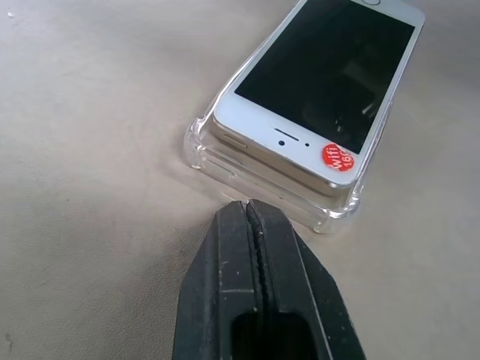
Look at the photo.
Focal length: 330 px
- What's the round red sticker's width?
- 1.1 centimeters
- Compute the depth of the white smartphone in camera coordinates.
- 12.8 centimeters
